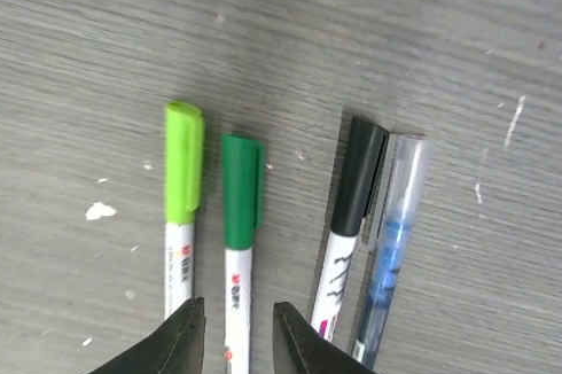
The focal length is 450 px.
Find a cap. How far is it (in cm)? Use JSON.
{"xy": [185, 123], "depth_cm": 14.9}
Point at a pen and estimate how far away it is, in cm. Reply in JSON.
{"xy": [243, 166], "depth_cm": 15.5}
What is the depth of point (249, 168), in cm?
15.6
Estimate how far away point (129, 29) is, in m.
0.147
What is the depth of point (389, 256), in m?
0.168
